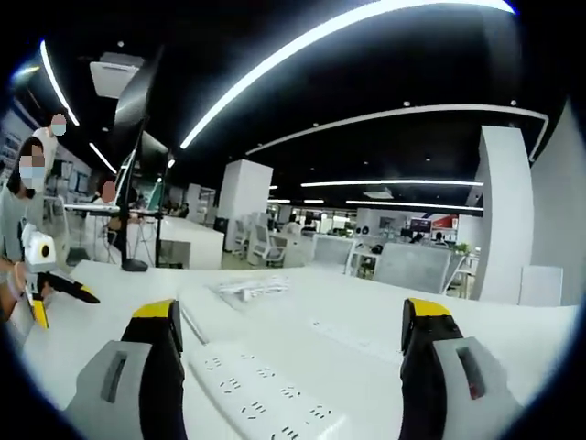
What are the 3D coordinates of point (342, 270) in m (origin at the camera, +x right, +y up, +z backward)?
(0.505, -0.520, -1.823)

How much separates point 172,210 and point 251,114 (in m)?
3.11

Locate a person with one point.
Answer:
(23, 201)

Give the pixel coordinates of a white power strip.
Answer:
(265, 390)

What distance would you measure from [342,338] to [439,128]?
3038 millimetres

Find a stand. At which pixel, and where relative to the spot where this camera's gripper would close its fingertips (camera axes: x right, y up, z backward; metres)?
(125, 220), offset (-0.800, 0.045, -0.541)

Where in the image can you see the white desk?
(110, 321)

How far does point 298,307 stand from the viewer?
478 millimetres

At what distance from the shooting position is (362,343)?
306mm

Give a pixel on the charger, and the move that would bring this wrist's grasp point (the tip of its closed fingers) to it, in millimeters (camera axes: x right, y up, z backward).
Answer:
(252, 290), offset (-117, -136, -358)

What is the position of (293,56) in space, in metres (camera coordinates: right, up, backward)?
(0.018, 1.806, -1.600)

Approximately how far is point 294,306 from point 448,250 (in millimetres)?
838

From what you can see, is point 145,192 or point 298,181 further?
point 298,181

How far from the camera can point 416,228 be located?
3.56m

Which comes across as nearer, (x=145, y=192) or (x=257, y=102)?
(x=145, y=192)

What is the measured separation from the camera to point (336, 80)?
6.066ft

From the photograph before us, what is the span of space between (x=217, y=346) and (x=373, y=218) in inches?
175.62

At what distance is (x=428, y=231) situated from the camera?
336.8 centimetres

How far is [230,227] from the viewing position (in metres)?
4.19

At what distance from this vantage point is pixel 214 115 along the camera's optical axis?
279.9 cm

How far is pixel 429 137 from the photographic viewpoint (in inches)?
88.90

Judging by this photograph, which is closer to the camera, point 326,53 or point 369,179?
point 326,53
